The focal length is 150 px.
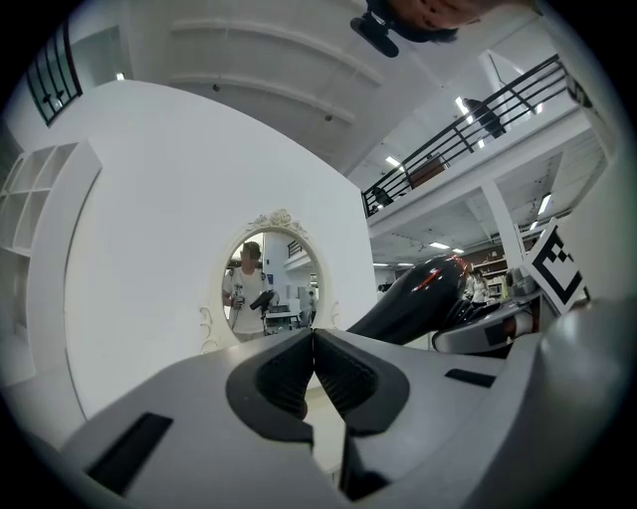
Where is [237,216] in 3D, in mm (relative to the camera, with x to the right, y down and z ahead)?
(-350, -171, 617)

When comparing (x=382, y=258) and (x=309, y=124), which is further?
(x=382, y=258)

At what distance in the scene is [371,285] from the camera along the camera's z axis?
3.135 ft

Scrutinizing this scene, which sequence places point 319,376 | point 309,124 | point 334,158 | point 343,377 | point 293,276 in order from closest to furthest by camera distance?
point 343,377 < point 319,376 < point 293,276 < point 309,124 < point 334,158

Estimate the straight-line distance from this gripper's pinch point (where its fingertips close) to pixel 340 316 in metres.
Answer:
0.71

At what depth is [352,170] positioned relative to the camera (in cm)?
460.9

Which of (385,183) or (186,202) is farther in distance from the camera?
(385,183)

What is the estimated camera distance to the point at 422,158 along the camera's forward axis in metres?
2.36

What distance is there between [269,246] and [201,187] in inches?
17.18

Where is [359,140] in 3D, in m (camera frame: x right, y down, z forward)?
(1.364, -3.524, 3.892)

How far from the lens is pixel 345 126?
354.5cm

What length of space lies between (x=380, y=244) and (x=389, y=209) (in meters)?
1.30

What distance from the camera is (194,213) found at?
1.736 feet

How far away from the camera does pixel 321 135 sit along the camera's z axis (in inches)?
151.76

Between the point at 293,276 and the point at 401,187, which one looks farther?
the point at 401,187

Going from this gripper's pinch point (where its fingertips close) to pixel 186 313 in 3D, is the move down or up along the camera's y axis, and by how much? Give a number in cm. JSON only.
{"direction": "down", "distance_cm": 16.8}

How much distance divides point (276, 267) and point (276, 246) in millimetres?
109

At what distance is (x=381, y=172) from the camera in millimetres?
4861

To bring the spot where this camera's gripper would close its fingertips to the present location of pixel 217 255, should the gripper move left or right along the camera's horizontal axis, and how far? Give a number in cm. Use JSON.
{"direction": "left", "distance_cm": 39.9}

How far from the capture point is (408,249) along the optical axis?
4448 mm

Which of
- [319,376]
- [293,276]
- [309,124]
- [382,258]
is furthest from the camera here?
[382,258]

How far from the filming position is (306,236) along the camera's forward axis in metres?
0.75

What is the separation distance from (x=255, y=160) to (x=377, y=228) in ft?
9.93

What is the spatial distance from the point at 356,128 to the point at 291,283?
495.2 cm

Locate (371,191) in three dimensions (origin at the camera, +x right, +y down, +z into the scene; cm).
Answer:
(144.1, -162.2, 356.1)

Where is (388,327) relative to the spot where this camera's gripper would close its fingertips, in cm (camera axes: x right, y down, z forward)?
(7.6, 3.2, 4.4)

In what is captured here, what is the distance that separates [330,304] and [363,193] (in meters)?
3.61
